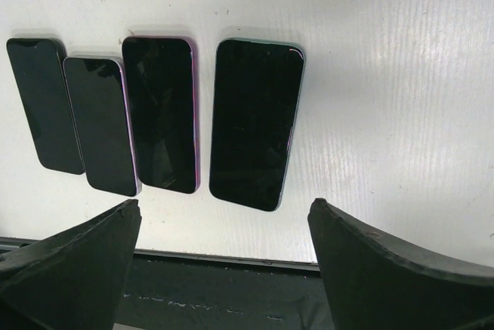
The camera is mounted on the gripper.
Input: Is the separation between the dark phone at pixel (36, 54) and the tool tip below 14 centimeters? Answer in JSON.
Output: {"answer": false}
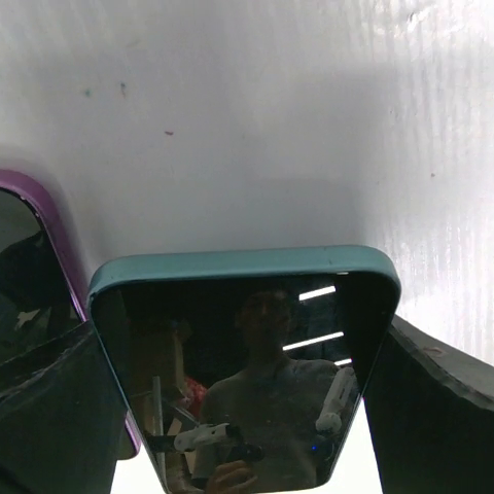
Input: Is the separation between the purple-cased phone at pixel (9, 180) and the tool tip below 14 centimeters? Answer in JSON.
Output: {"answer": true}
